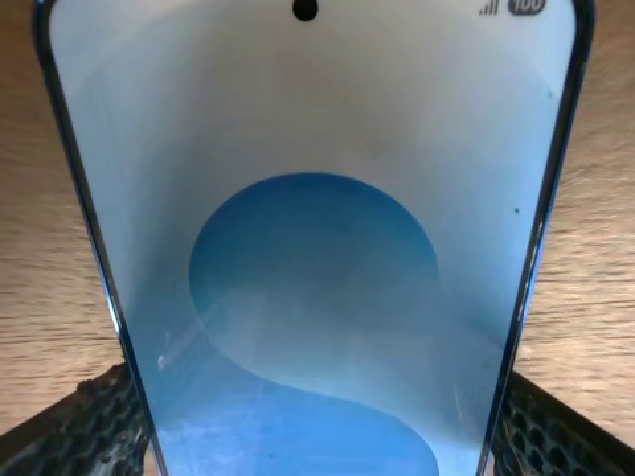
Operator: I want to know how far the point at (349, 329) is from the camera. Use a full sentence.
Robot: The depth of the point at (349, 329) is 7.9 centimeters.
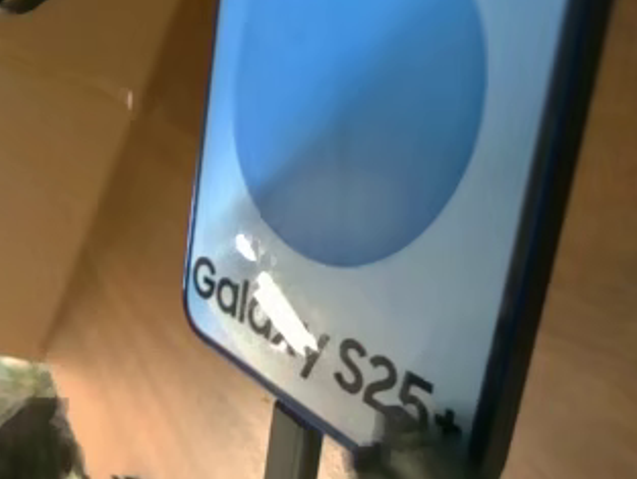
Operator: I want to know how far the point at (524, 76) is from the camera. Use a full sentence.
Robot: The depth of the point at (524, 76) is 8.6 centimeters.
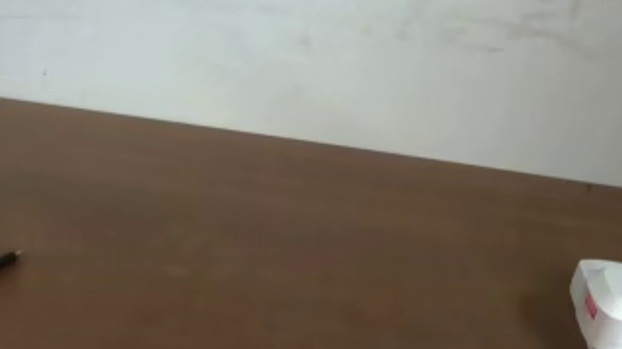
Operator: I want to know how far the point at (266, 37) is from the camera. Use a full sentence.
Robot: The depth of the point at (266, 37) is 60.6 centimeters.
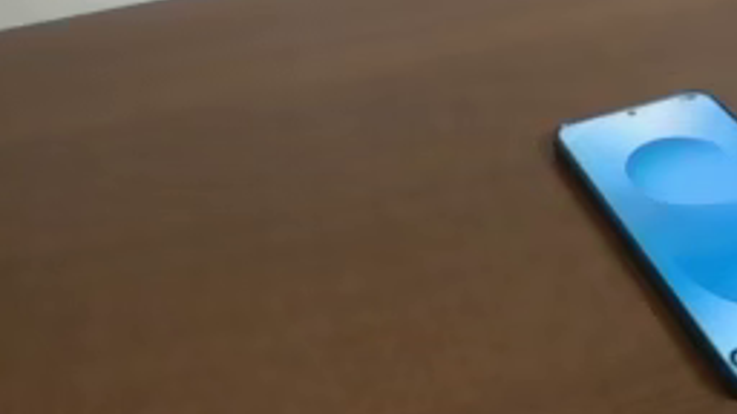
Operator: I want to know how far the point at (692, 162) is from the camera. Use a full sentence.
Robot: The depth of the point at (692, 162) is 38.6 centimeters.
